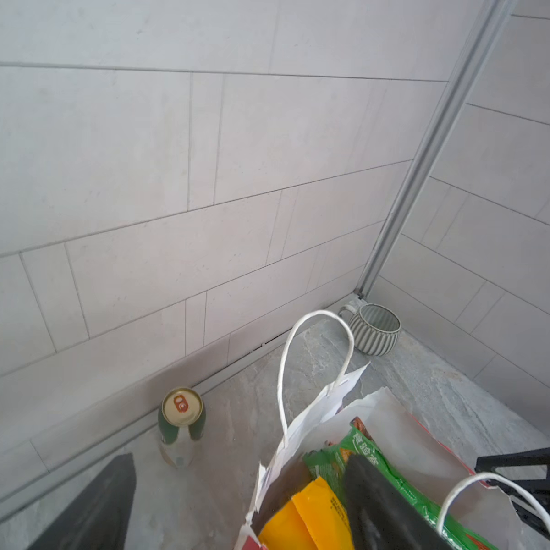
Input: How much should the end effector move right or left, up or down, and forward or back to get to the yellow packet at pixel (309, 525)? I need it in centimeters.
Output: Approximately 7 cm to the right, 22 cm down and 10 cm forward.
Input: How far do the fingertips need to slide left or right to match up with the green-and-white can at pixel (180, 413)? I need it in centimeters.
Output: Roughly 7 cm to the left.
Input: The green-and-white can at pixel (180, 413) is how far from the camera? I need it in centimeters.
Output: It's roughly 41 cm from the lens.
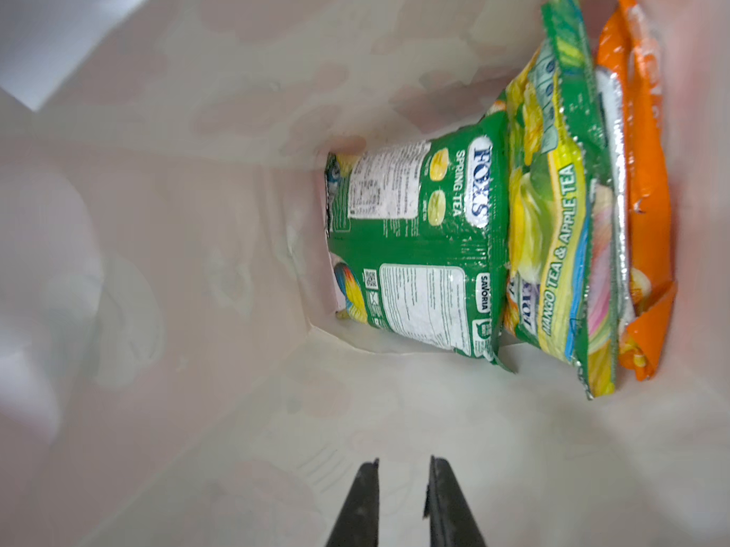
Input: How much should the end effector move right or left, up or down, and forward or back to get to the green snack packet at pixel (416, 202)? I need it in centimeters.
Output: Approximately 1 cm to the right, 3 cm up and 14 cm forward.
